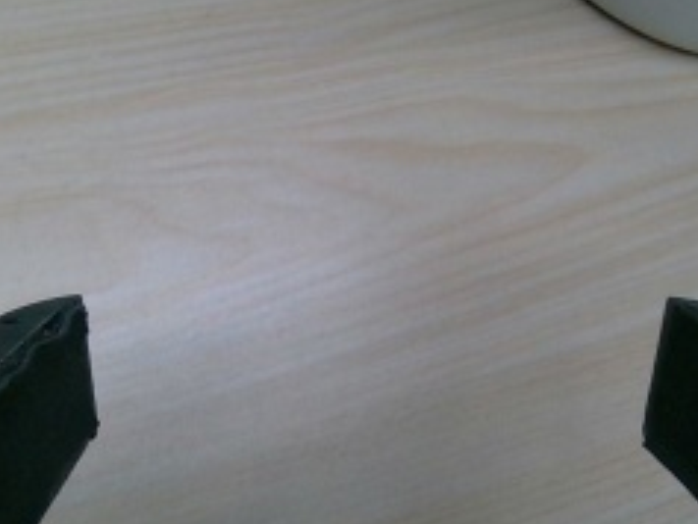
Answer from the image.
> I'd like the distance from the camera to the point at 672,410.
87 millimeters
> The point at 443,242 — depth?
161 millimeters
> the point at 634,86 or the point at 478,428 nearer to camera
the point at 478,428
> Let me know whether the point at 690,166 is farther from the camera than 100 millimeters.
yep
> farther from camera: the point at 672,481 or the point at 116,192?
the point at 116,192
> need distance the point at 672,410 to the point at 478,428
56 millimeters
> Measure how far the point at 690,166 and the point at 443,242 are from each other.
77 millimeters
